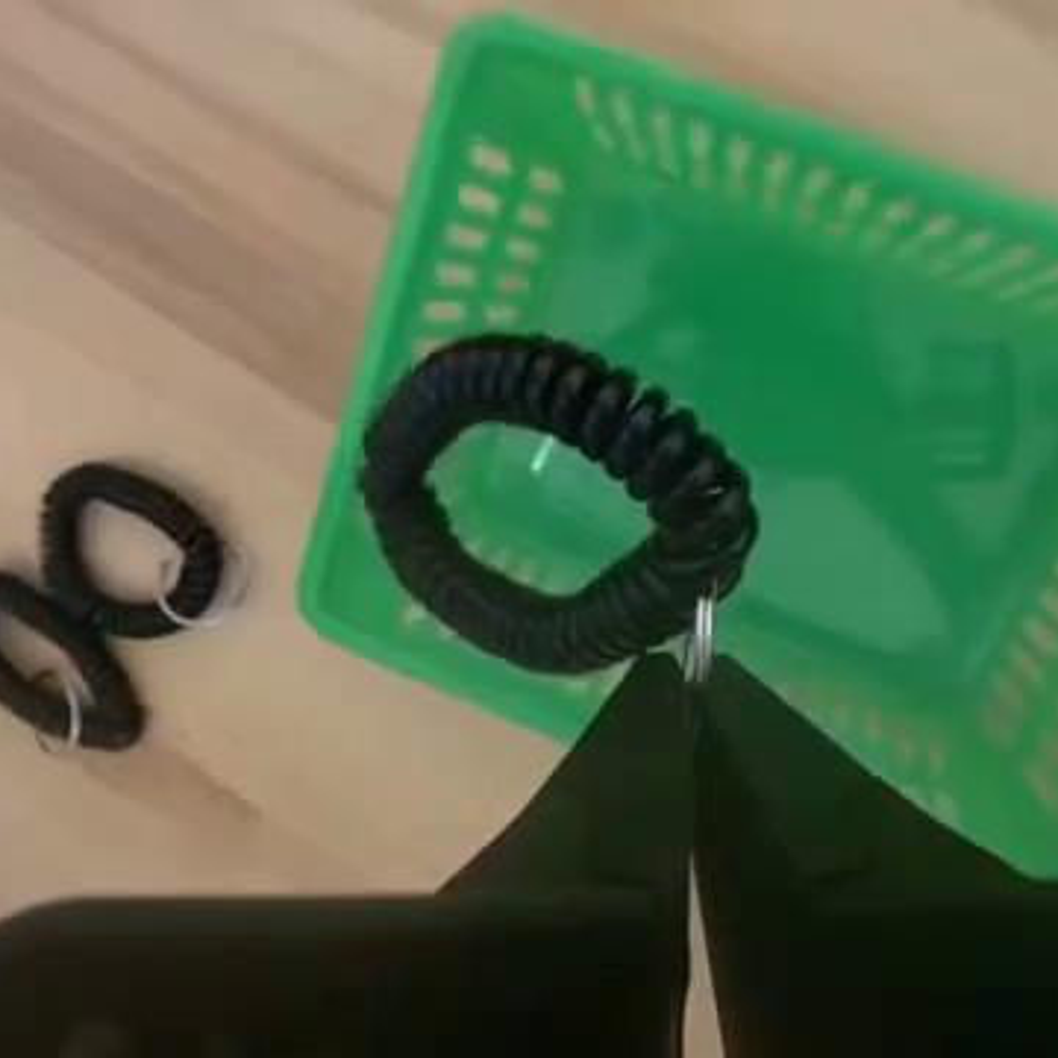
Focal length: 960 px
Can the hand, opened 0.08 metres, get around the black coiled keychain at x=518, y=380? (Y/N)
Y
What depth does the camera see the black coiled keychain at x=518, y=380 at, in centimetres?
The black coiled keychain at x=518, y=380 is at a depth of 10.6 centimetres.
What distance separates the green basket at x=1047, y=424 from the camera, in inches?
The green basket at x=1047, y=424 is at a depth of 7.9 inches.
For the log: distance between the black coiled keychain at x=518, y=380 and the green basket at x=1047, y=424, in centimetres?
From the black coiled keychain at x=518, y=380 to the green basket at x=1047, y=424 it is 14.1 centimetres.
